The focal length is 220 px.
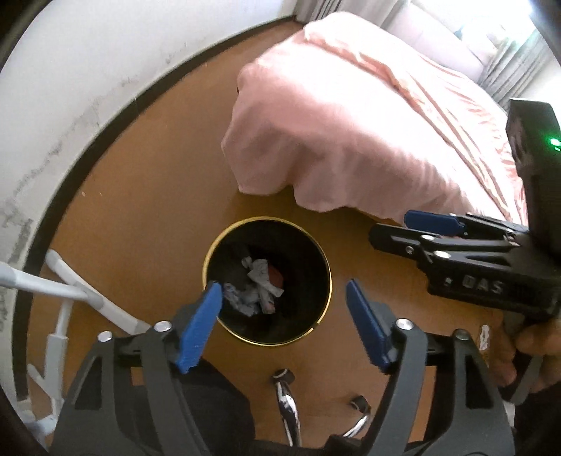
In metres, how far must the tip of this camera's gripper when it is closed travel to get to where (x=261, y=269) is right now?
0.40

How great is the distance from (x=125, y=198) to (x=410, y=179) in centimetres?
76.5

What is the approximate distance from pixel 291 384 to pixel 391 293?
458mm

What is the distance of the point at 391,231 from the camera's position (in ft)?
0.41

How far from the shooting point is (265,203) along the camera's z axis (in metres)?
0.67

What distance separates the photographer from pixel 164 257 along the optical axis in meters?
0.54

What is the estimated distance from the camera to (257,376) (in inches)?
19.31

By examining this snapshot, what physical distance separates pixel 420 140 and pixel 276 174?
1.100ft

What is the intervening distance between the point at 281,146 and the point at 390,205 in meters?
0.27

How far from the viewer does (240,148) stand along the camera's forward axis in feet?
1.23

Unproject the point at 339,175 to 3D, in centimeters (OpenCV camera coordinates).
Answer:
(10.1, -9.1, 35.6)

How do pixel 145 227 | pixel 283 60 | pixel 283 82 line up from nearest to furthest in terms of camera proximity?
pixel 283 82 < pixel 283 60 < pixel 145 227

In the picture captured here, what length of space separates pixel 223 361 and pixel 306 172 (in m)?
0.51

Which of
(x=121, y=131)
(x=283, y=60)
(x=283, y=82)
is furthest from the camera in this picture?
(x=121, y=131)

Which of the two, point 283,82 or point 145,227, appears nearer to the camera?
point 283,82

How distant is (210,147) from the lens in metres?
0.69

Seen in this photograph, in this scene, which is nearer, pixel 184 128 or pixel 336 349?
pixel 336 349

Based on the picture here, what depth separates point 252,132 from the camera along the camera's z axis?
34.3 cm

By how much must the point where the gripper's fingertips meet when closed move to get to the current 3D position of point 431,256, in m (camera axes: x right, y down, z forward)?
(0.079, -0.020, -0.038)

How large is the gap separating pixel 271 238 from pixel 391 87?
0.57 meters

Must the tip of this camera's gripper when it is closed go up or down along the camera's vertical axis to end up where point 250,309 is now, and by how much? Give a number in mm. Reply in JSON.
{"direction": "down", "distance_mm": 166}

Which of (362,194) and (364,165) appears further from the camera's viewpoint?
(362,194)

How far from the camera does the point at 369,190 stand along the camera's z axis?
15.45 inches

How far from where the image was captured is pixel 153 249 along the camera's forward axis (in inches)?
20.97

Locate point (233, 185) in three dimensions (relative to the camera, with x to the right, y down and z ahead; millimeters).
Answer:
(-149, -136, 665)

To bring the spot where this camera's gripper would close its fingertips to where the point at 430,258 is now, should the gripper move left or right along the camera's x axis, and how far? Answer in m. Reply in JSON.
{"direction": "right", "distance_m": 0.079}

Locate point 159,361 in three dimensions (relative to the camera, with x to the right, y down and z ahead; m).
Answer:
(-0.041, 0.045, 0.055)
